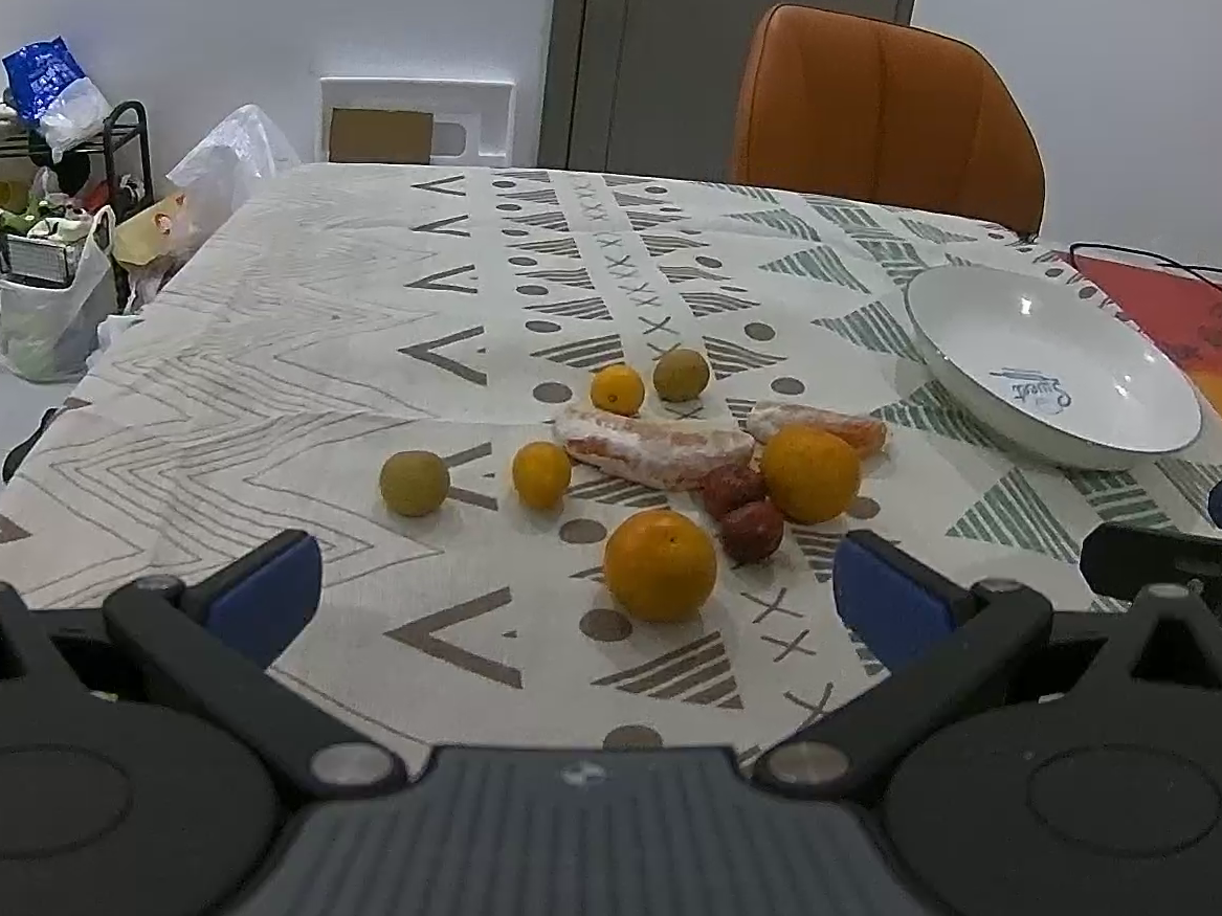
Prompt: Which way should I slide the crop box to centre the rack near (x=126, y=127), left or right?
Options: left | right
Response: left

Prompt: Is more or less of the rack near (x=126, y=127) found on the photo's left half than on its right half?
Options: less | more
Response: more

